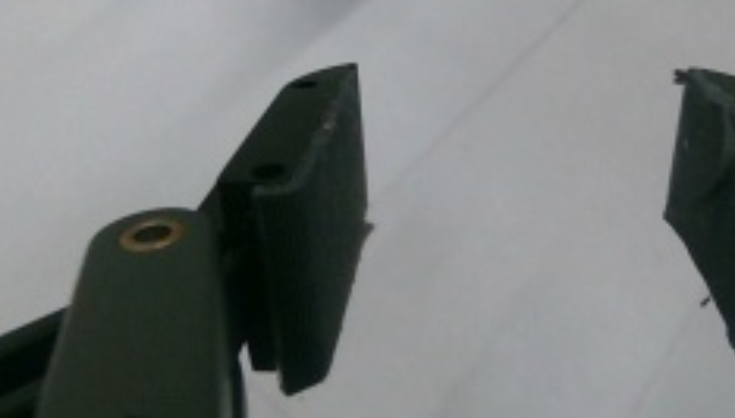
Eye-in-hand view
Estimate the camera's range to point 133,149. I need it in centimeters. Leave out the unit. 21.8
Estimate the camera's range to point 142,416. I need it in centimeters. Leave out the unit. 5.9
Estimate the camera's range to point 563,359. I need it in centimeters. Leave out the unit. 17.6
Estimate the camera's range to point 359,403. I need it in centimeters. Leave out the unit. 17.3
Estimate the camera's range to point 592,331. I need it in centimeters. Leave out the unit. 18.0
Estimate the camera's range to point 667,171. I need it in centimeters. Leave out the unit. 20.8
